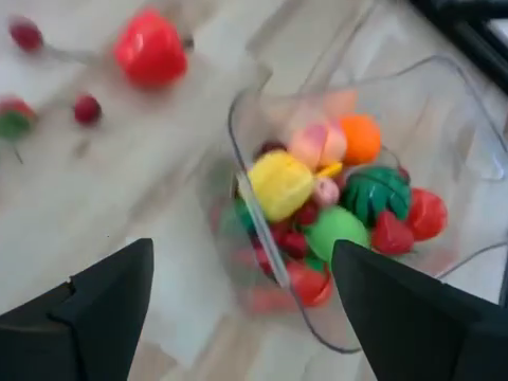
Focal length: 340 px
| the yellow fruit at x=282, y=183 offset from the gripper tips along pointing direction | 14 cm. |
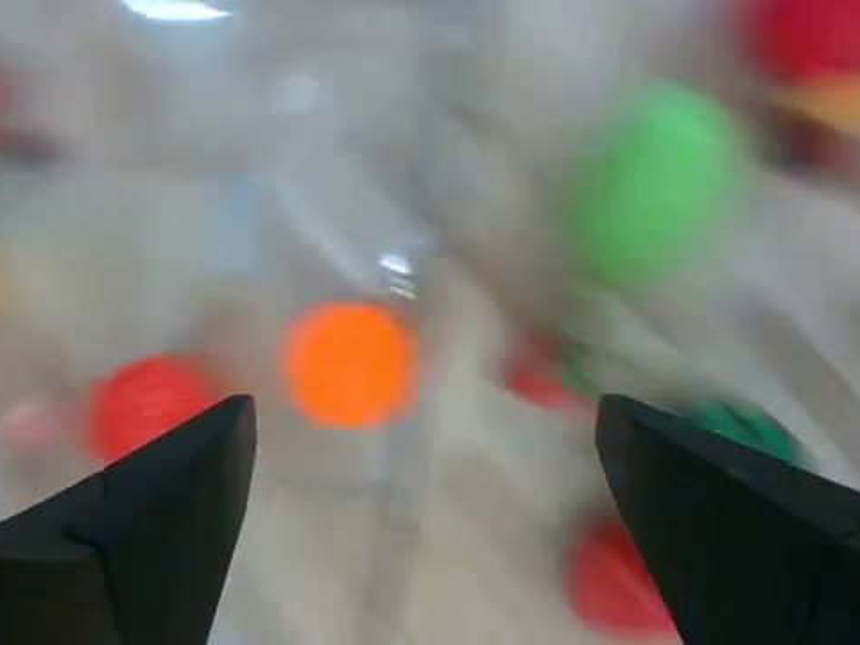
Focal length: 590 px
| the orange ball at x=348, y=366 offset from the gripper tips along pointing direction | 11 cm. |
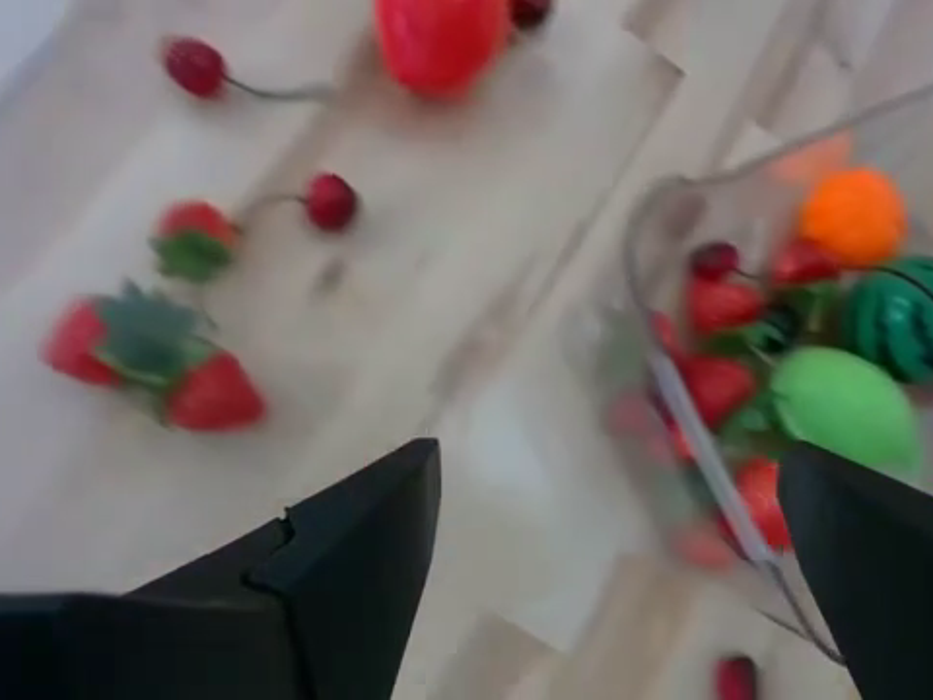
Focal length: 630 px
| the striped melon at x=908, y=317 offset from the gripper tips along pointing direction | 17 cm. |
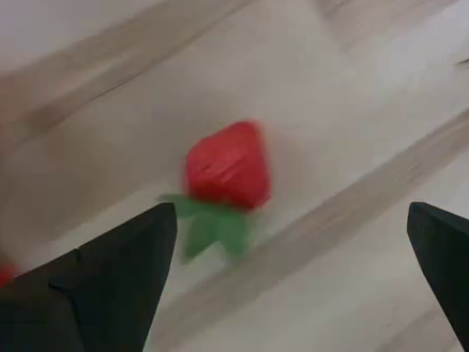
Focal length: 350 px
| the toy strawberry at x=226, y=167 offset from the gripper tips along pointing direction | 1 cm. |
